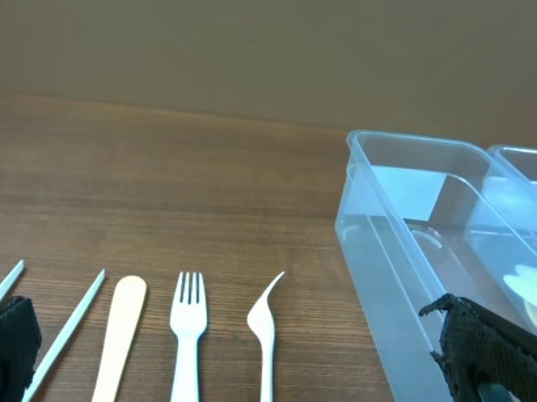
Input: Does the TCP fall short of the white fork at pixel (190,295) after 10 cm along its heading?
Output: Yes.
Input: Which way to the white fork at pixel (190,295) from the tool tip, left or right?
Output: left
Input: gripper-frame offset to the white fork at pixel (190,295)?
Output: Left: 3.9 cm, down: 15.5 cm, forward: 17.4 cm.
